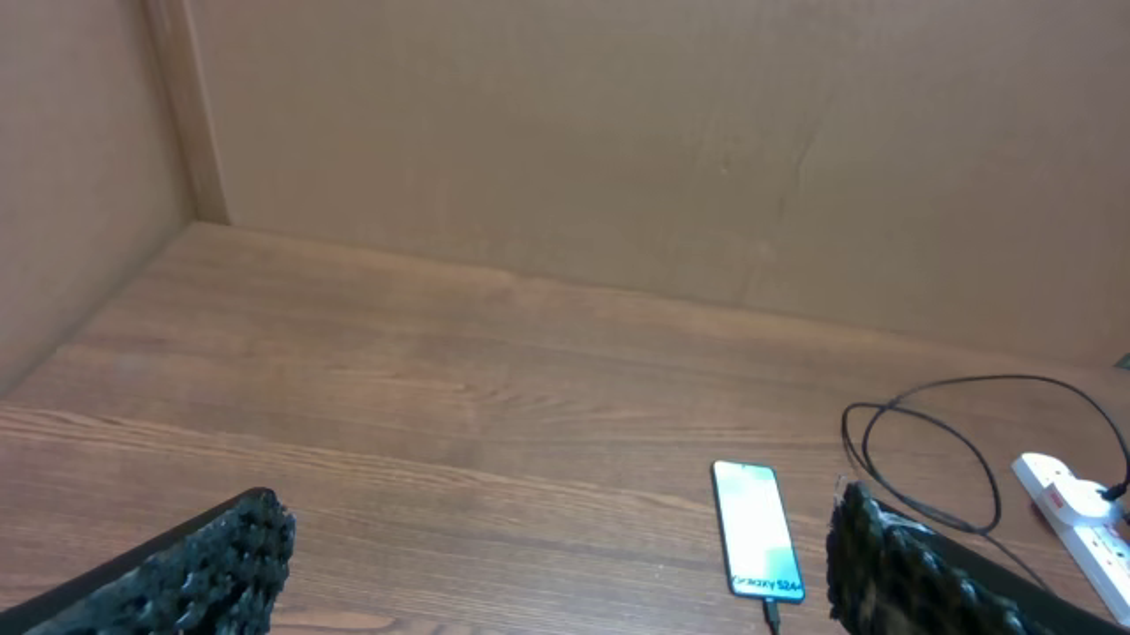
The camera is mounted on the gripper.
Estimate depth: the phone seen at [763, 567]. About 0.587 meters.
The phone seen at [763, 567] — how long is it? 0.152 meters end to end.
